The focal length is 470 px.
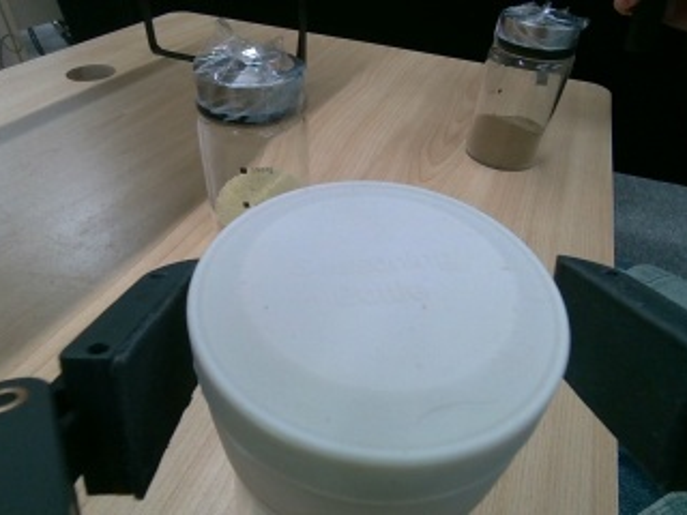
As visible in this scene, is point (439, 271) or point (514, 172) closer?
point (439, 271)

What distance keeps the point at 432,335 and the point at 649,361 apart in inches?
1.38

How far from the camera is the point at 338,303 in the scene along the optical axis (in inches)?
2.91

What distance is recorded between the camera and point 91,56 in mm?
576

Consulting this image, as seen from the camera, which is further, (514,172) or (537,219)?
(514,172)

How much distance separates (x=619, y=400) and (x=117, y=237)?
0.312 m

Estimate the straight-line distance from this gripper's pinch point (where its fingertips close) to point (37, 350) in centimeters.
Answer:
21.4

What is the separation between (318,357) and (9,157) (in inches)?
17.09

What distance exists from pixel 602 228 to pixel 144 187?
1.166 ft

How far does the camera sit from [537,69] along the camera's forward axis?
0.357m

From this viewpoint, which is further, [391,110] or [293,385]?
[391,110]

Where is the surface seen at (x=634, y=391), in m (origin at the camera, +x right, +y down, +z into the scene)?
(0.047, 0.022, 0.077)

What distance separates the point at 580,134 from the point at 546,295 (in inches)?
19.09

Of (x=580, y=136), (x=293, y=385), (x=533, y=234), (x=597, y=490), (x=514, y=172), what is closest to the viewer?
(x=293, y=385)

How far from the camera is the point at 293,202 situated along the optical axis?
0.307ft

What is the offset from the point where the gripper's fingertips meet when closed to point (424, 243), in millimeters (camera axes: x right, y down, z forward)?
(9, -10, -28)

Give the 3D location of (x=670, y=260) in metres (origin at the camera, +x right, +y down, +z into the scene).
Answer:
(0.941, 0.009, 1.363)

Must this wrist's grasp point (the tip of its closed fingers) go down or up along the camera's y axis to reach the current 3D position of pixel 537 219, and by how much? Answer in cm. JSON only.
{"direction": "up", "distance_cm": 3.7}

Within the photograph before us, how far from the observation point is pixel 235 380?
6.3cm

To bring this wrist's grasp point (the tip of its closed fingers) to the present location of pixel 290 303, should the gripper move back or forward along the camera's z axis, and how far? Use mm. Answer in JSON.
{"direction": "back", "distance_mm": 40}

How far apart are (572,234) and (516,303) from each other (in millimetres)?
313

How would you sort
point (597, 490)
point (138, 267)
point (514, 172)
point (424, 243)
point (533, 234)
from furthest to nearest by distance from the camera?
point (514, 172) > point (533, 234) > point (138, 267) > point (597, 490) > point (424, 243)

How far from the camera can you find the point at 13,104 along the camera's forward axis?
46.1 centimetres

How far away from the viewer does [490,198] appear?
38.4 cm

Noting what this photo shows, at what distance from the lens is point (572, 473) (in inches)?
8.34

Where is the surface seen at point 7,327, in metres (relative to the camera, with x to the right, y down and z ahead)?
(-0.186, 0.039, 0.251)

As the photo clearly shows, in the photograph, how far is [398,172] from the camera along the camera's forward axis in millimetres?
404
